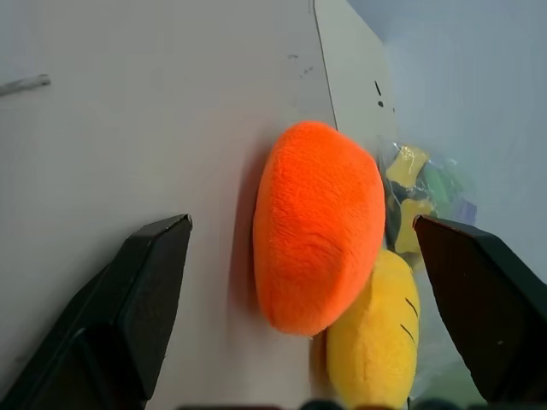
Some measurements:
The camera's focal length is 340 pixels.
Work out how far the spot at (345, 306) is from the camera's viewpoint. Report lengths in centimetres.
~13.0 centimetres.
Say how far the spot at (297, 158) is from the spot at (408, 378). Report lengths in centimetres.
~14.2 centimetres.
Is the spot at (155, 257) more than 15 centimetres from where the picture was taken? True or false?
False.
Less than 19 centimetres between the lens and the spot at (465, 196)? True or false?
False.
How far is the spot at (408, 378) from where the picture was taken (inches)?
~7.3 inches.
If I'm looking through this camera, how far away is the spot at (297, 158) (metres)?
~0.129 metres.
